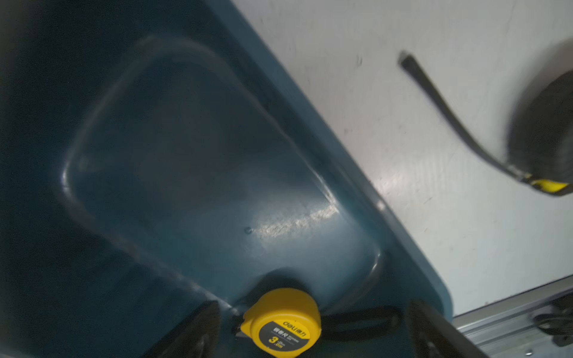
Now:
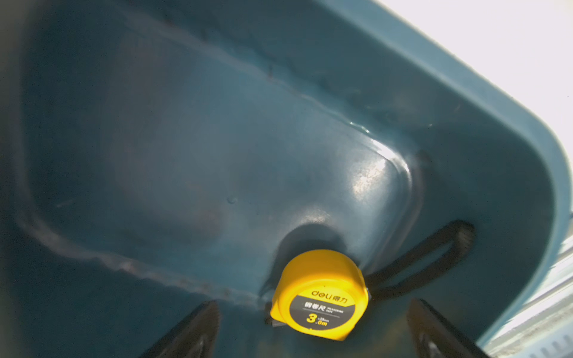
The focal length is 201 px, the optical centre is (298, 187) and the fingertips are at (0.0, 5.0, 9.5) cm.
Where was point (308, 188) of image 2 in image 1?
[302, 243]
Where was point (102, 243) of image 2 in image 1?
[117, 223]
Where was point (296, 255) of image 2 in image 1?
[277, 288]
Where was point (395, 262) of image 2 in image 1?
[343, 314]
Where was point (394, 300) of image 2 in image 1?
[336, 343]
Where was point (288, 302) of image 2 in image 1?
[262, 323]
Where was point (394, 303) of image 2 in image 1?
[336, 345]
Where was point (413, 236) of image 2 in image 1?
[361, 300]
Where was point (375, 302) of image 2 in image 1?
[322, 340]
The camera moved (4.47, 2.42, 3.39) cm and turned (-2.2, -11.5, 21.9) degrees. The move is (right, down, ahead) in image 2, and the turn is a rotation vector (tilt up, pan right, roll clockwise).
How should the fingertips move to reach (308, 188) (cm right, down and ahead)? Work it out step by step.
In image 1: (302, 243)
Lens distortion: small
Corrected for the turn = (302, 243) rotated by (2.2, 11.5, -21.9) degrees = (362, 223)
Shift in x = 362 - 308 = 54 px
Pixels from centre = 362 - 298 = 64 px
Depth = (focal length * move right - pixels from centre * move ahead) / shift = (201 * 4.47 - 64 * 3.39) / 54 = (898.47 - 216.96) / 54 = 681.51 / 54 = 12.6 cm
Right of the camera = (x - centre x) * depth / focal length = (308 - 298) * 12.6 / 201 = 0.6 cm
Down from the camera = (y - centre y) * depth / focal length = (188 - 187) * 12.6 / 201 = 0.1 cm
From the fingertips = (right, down, depth) - fingertips = (0.6, 0.1, 12.6) - (0.0, 5.0, 9.5) = (0.6, -4.9, 3.1) cm
Between the fingers? no
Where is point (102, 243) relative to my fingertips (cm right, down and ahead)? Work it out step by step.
In image 1: (117, 223)
Lens distortion: small
Corrected for the turn = (117, 223) rotated by (2.2, 11.5, -21.9) degrees = (200, 260)
Shift in x = 200 - 102 = 98 px
Pixels from centre = 200 - 298 = -98 px
Depth = (focal length * move right - pixels from centre * move ahead) / shift = (201 * 4.47 - (-98) * 3.39) / 98 = (898.47 - (-332.22)) / 98 = 1230.69 / 98 = 12.6 cm
Right of the camera ≈ -12.4 cm
Down from the camera ≈ 3.3 cm
From the fingertips = (right, down, depth) - fingertips = (-12.4, 3.3, 12.6) - (0.0, 5.0, 9.5) = (-12.4, -1.7, 3.1) cm
Between the fingers? no
